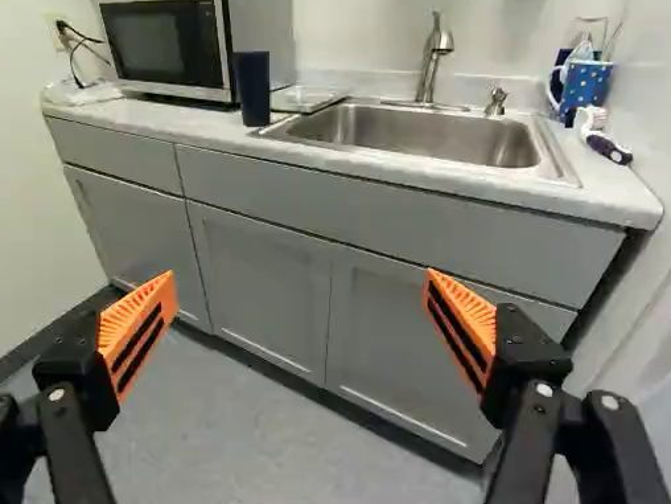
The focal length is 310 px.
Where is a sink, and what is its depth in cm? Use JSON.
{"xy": [431, 136], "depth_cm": 87.5}
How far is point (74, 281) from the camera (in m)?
1.169
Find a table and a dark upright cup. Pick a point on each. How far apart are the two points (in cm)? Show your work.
Table: pixel (164, 119), depth: about 81.6 cm
Dark upright cup: pixel (251, 89), depth: about 69.3 cm
Gap in the image plane: about 24.7 cm
Depth gap = 81.6 - 69.3 = 12.3 cm
Total distance = sqrt(gap in the image plane^2 + depth gap^2) = sqrt(24.7^2 + 12.3^2) = 27.6 cm
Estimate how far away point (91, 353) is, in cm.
11.4
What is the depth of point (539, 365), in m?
0.110
